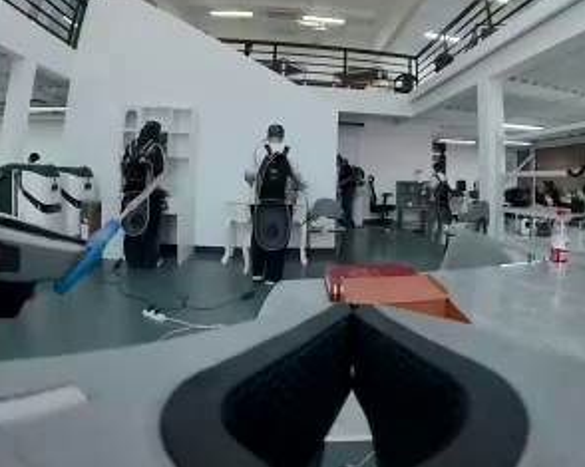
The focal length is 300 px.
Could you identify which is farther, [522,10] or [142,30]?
[142,30]

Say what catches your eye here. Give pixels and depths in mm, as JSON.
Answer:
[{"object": "orange box", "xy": [408, 295], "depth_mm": 673}]

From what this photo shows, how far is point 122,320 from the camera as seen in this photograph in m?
2.209

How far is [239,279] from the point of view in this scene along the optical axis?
10.476 feet

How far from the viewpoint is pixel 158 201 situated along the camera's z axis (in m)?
3.242

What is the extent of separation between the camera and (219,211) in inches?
156.06

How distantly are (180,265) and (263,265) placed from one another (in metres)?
1.069

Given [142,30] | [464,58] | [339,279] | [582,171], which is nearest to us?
[339,279]

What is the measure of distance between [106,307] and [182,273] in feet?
3.156

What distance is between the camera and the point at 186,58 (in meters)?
3.524

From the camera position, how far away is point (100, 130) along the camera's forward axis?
12.093 ft

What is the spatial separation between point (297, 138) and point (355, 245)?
188.1 centimetres

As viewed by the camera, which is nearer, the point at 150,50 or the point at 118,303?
the point at 118,303

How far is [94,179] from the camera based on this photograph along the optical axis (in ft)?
12.471

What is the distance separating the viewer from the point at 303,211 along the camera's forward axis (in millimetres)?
3682

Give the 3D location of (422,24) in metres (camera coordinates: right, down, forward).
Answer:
(3.408, -5.614, 6.311)

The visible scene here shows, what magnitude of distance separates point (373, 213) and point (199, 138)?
12.315 feet

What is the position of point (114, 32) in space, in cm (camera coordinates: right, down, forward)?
(-264.6, -259.2, 343.6)
